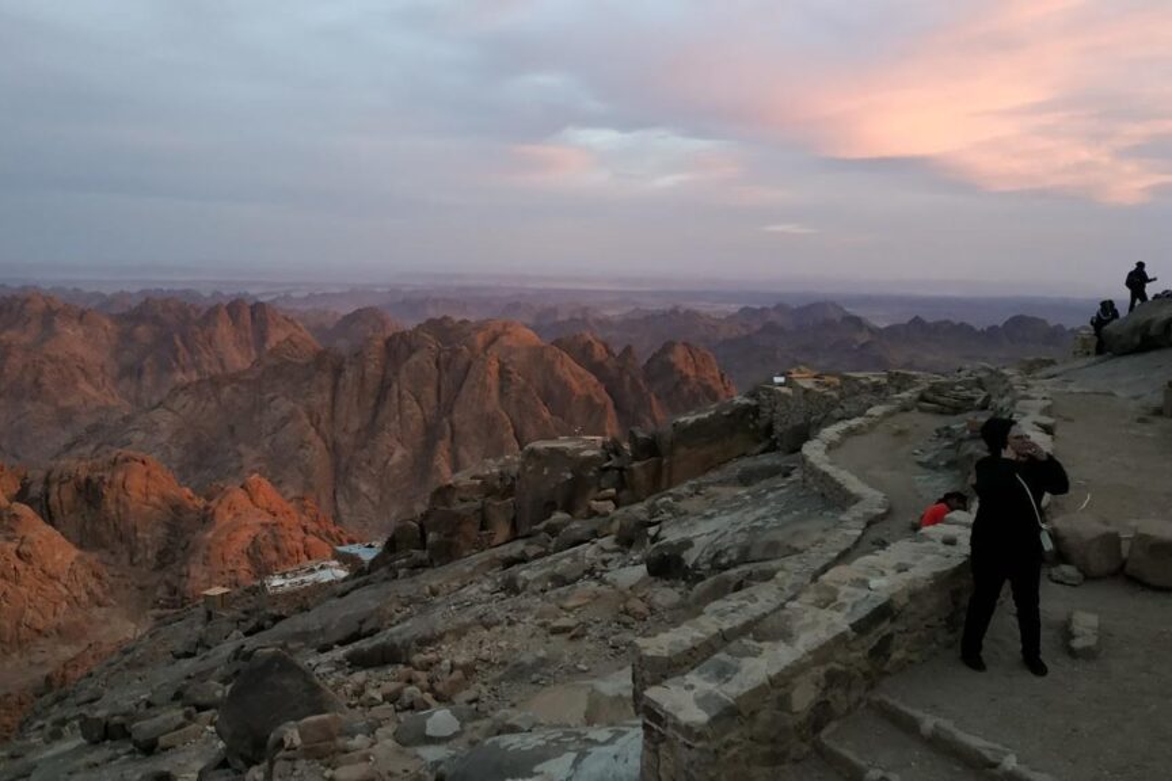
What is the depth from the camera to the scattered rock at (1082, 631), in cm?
588.3
